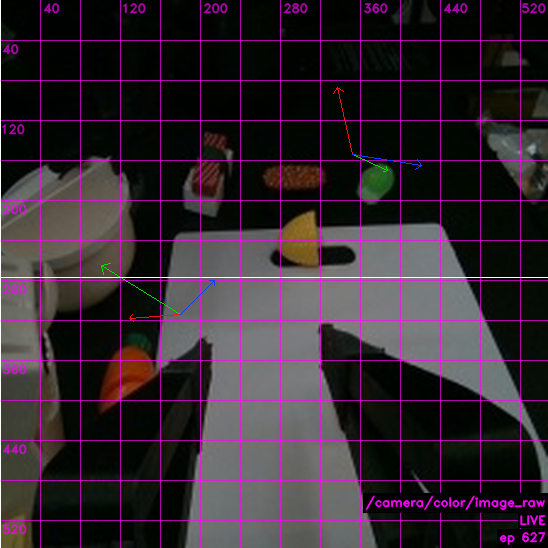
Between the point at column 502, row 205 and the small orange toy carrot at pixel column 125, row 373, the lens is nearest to the small orange toy carrot at pixel column 125, row 373.
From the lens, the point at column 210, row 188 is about 35.7 centimetres away.
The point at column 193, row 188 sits 36.0 centimetres from the camera.
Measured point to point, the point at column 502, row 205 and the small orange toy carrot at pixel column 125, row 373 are 36.5 centimetres apart.
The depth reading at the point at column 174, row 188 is 39.1 centimetres.
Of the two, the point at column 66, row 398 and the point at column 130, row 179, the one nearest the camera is the point at column 66, row 398.
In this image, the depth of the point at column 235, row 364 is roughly 27.4 centimetres.
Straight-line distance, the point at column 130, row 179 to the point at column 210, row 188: 7.2 centimetres.
